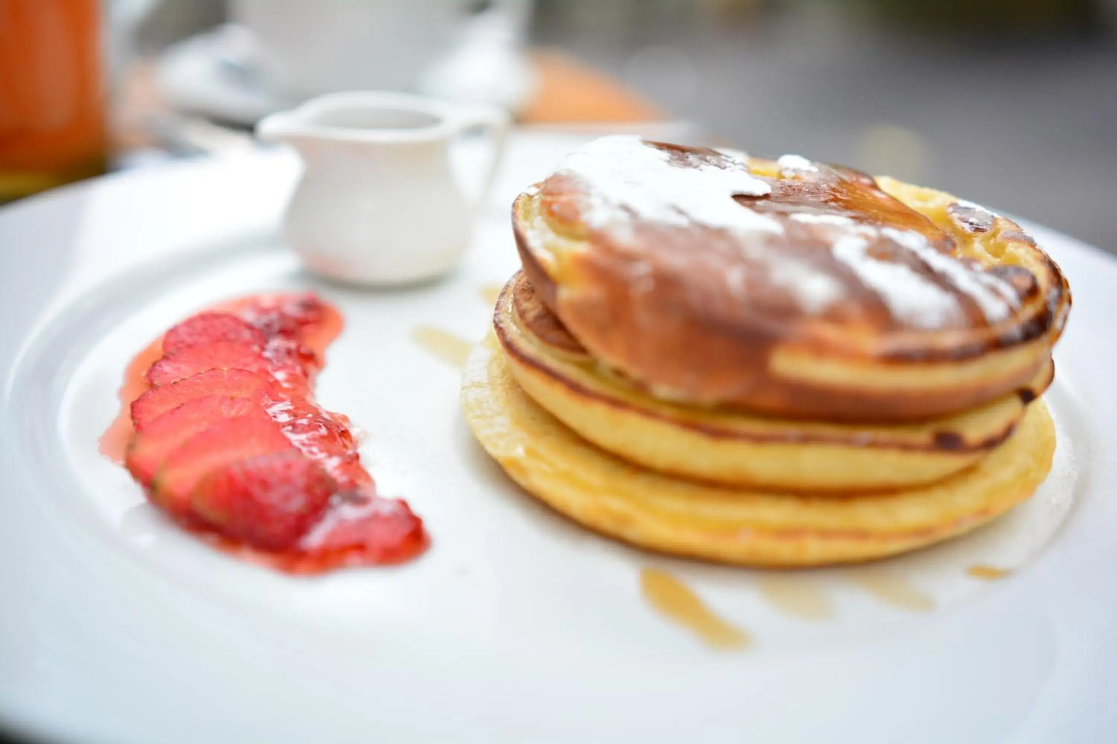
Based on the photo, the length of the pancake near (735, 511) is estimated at 10.4 centimeters.
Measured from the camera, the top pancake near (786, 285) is 26.2 centimeters away.
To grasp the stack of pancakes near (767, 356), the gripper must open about 10.6 centimeters.
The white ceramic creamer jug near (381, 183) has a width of 5.5 centimeters.
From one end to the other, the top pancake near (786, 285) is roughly 10.4 centimeters.
